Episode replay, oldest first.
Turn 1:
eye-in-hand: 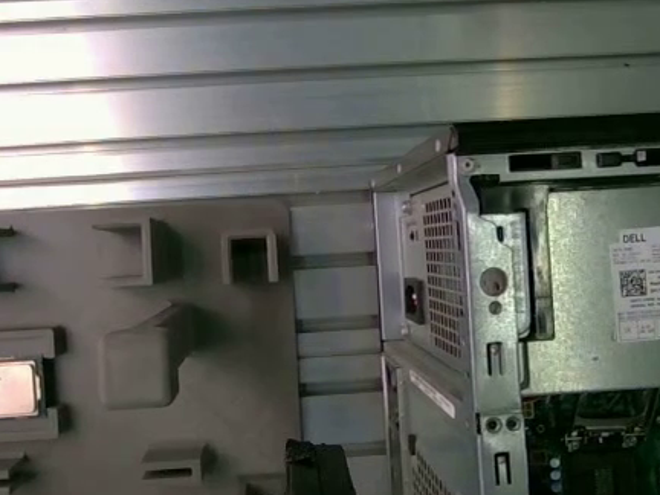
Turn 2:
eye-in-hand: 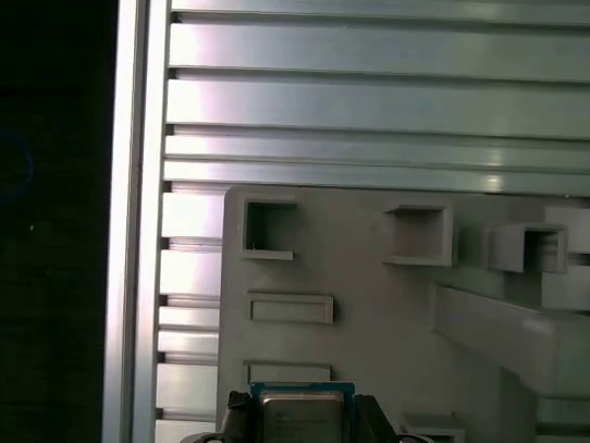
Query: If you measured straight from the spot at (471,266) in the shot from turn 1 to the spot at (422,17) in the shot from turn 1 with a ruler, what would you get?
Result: About 23.6 centimetres.
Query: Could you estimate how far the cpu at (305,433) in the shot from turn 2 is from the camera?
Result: About 14.2 centimetres.
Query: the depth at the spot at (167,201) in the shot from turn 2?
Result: About 29.8 centimetres.
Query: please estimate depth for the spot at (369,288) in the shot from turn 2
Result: About 29.1 centimetres.
